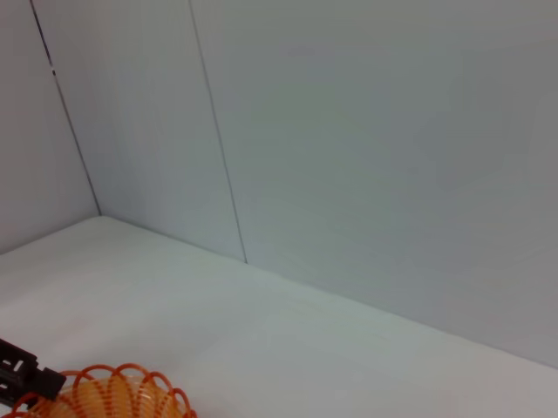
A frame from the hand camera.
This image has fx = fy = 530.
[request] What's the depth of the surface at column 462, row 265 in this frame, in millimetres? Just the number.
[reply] 424
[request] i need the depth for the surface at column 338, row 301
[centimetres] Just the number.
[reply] 54.1
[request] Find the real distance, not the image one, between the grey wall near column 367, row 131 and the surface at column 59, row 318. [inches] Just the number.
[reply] 16.3
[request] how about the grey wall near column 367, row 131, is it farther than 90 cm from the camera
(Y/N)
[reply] N
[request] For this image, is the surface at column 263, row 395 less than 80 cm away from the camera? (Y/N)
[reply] Y
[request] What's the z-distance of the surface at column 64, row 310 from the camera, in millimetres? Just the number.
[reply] 625
